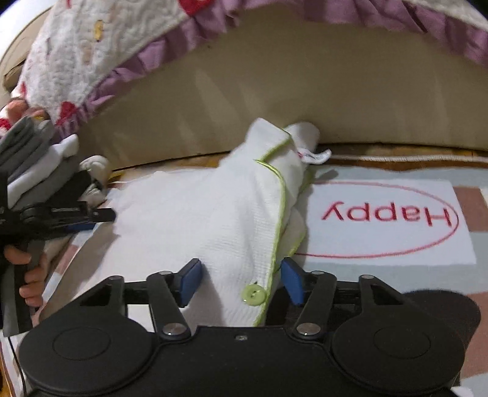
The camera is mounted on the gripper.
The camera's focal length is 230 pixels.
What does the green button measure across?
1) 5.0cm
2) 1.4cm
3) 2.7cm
2) 1.4cm
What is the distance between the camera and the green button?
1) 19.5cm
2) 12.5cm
2) 12.5cm
